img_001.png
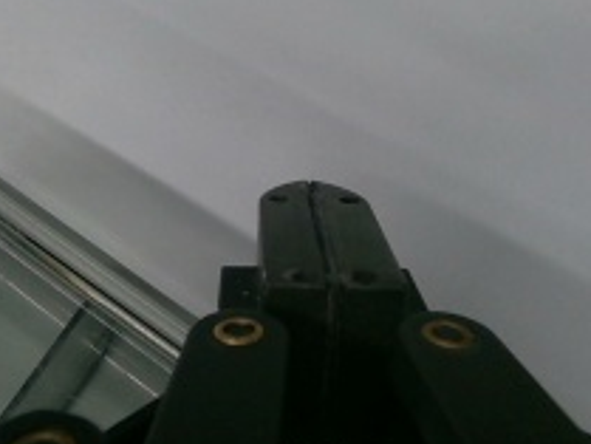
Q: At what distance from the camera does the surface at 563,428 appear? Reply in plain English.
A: Maybe 5.9 centimetres.
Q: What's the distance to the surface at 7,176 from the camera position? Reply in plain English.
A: Looks like 15.5 centimetres.
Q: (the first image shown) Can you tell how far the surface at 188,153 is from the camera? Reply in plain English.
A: Approximately 15.5 centimetres.
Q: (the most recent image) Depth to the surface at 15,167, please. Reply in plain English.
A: Approximately 15.5 centimetres.
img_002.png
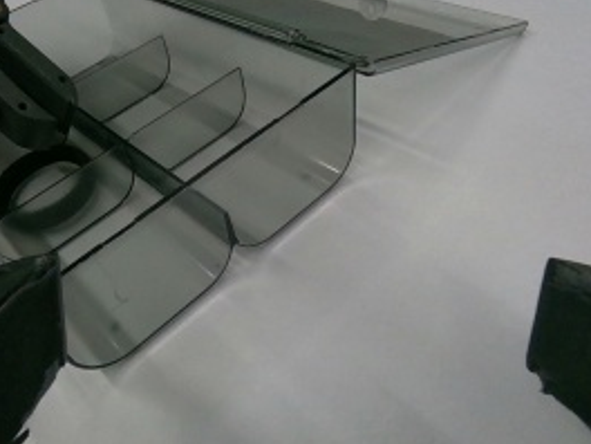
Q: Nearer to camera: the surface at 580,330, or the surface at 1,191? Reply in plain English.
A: Closer: the surface at 580,330
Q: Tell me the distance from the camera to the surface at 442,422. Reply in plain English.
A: I'd estimate 12.5 centimetres.
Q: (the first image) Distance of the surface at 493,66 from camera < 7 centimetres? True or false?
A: false
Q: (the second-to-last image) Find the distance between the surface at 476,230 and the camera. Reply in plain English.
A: Around 14.6 centimetres.
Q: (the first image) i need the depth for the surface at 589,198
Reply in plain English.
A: 14.7 centimetres from the camera.
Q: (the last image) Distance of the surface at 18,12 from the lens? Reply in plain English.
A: Roughly 23.1 centimetres.
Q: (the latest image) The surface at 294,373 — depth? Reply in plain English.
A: Depth: 13.7 centimetres.
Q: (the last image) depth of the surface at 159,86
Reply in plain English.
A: Depth: 24.8 centimetres.
